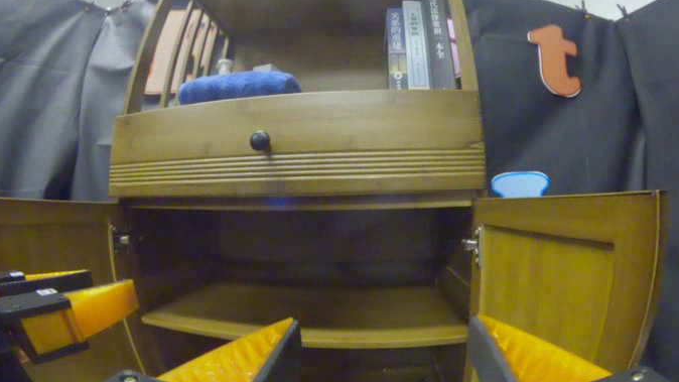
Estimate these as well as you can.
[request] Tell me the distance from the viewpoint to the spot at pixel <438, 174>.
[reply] 363 mm
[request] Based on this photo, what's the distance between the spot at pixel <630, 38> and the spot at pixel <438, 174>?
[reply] 1184 mm
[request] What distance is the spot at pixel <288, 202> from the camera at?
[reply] 388 mm
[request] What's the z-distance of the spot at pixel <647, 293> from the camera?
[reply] 106 mm
